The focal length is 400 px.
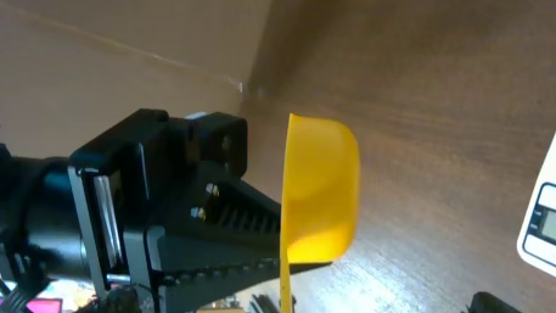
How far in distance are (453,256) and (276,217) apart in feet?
0.801

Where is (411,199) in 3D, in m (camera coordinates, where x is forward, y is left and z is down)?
(0.417, -0.145, 0.046)

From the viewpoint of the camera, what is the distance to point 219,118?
0.261 m

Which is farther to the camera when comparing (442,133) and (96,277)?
(442,133)

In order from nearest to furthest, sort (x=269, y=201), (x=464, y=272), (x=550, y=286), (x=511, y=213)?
(x=269, y=201), (x=550, y=286), (x=511, y=213), (x=464, y=272)

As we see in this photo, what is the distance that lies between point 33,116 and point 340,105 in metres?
0.620

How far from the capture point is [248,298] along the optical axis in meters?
0.698

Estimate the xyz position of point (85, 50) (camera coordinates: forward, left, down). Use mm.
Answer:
(819, 382, -211)

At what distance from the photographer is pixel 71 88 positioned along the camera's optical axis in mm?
826

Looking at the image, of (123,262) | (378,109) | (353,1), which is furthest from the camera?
(353,1)

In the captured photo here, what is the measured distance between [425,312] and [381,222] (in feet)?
0.370

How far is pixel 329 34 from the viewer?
2.144 ft

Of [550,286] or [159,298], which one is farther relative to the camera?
[550,286]

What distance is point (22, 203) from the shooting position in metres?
0.173

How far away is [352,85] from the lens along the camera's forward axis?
0.560m

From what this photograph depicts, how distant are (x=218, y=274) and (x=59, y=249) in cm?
6.8

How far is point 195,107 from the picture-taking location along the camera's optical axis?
0.916 m

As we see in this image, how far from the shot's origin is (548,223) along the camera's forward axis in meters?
0.271

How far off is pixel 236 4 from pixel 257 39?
0.088 meters

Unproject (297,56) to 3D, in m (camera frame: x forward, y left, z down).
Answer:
(0.738, -0.037, -0.185)

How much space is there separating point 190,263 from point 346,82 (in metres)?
0.462

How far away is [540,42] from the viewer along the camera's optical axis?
0.325 metres

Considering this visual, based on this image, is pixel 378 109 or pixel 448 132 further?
pixel 378 109
